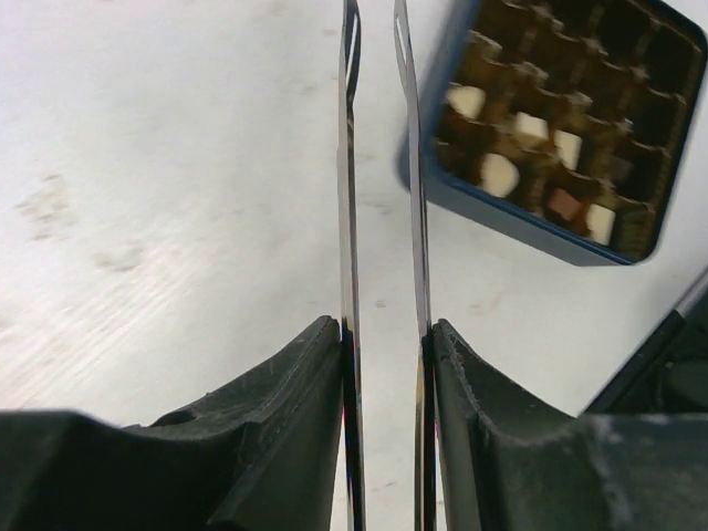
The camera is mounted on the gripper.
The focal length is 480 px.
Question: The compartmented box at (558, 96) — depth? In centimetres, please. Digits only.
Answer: 32.2

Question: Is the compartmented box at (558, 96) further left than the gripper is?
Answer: No.

